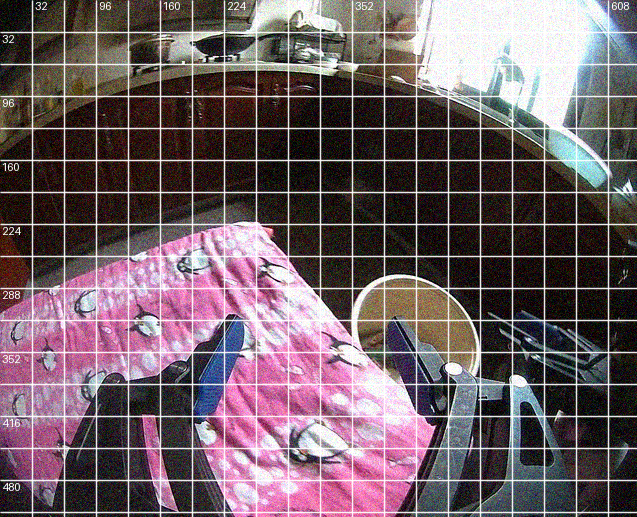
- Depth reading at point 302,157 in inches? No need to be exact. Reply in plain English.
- Point 302,157 appears at a camera distance of 57 inches.
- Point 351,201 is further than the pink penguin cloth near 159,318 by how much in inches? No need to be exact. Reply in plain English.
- The difference in camera distance, point 351,201 minus the pink penguin cloth near 159,318, is 48 inches.
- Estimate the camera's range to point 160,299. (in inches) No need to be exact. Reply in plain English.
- In this image, the depth of point 160,299 is roughly 11 inches.
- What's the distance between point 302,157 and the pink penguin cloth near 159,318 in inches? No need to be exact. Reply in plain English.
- The 3D distance between point 302,157 and the pink penguin cloth near 159,318 comes to 55 inches.
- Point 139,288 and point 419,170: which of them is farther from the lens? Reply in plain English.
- Comparing point 419,170 and point 139,288, the more distant object is point 419,170.
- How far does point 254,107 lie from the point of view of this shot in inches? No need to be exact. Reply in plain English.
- The depth of point 254,107 is 41 inches.
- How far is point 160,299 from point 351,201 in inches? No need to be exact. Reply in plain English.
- The 3D distance between point 160,299 and point 351,201 comes to 53 inches.
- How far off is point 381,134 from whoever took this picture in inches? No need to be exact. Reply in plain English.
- The camera's distance to point 381,134 comes out to 43 inches.
